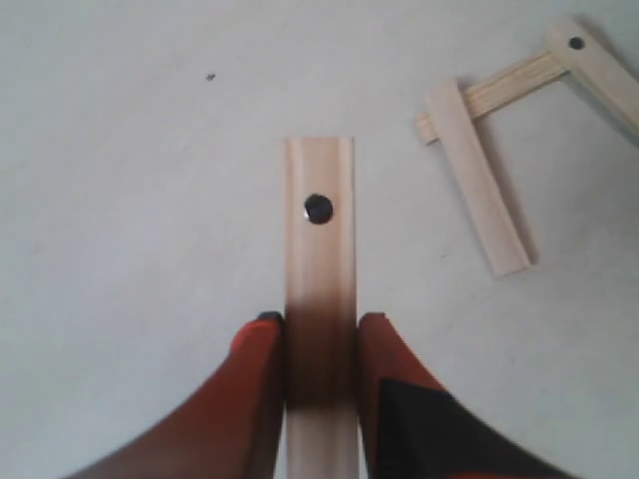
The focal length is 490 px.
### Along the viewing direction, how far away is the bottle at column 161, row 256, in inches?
Bottle not found

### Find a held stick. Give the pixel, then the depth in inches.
column 319, row 248, 4.3 in

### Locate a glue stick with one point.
Glue stick not found

